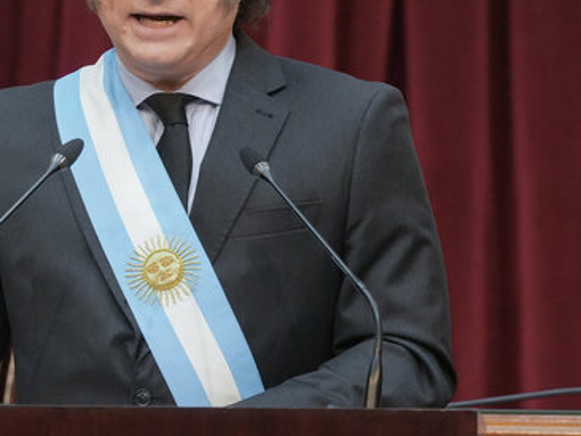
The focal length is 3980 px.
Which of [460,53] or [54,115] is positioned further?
[460,53]

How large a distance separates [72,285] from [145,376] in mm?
161

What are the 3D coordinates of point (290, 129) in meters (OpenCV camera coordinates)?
(0.00, -0.11, 4.96)

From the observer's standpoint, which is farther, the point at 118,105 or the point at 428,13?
the point at 428,13

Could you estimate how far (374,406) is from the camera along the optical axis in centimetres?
409

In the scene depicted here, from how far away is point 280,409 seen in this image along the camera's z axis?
363cm

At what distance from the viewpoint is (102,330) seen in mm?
4730

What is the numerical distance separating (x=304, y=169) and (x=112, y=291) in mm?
288

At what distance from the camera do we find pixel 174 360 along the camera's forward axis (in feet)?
15.3

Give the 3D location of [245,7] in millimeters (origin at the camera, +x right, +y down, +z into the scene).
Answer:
(-60, -285, 5383)

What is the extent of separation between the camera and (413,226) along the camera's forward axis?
16.1 feet

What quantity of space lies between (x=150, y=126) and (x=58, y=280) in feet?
1.20

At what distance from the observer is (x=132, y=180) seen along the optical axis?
4.85m

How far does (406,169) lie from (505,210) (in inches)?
172

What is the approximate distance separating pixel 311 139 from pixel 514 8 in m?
4.28

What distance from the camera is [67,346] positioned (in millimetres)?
4770

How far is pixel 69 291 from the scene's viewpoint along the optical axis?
4781 millimetres

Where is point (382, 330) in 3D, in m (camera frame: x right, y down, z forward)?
(0.11, 0.13, 4.61)

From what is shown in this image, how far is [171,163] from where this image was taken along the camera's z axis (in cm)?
498

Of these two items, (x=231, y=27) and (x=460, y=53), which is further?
(x=460, y=53)

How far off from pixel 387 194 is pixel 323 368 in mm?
333
